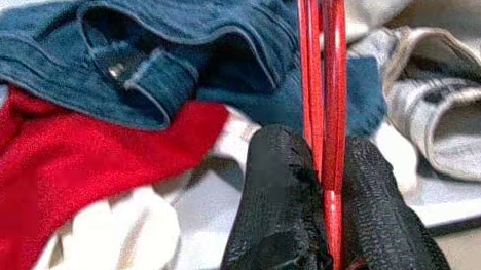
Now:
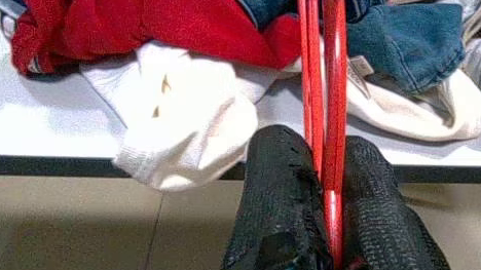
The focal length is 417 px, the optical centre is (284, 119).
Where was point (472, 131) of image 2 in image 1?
[408, 186]
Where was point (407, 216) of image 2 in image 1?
on the gripper
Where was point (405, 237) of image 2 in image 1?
on the gripper
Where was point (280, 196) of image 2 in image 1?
on the gripper
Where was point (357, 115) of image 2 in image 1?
hidden
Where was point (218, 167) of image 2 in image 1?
out of view
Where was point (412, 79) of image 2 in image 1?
hidden
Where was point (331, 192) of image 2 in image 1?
on the gripper
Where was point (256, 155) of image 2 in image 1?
on the gripper
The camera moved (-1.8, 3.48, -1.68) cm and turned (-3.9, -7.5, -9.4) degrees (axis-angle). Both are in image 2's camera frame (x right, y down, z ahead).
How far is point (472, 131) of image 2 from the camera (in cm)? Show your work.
In image 1: (408, 186)
Lens distortion: small
With the camera's turn undone = (408, 186) rotated by (3.9, 7.5, 9.4) degrees = (457, 184)
Disparity in y = 184 - 131 = 53 px
Pixels from centre = 184 - 119 = 65 px
Depth = (focal length · move down - pixels from centre · move ahead) / disparity = (417 · 3.48 - 65 · (-1.68)) / 53 = (1451.16 - (-109.2)) / 53 = 1560.36 / 53 = 29.4 cm
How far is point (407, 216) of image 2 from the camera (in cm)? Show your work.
In image 1: it moves with the camera, so can't triangulate
Depth by eye ≈ 6.6 cm
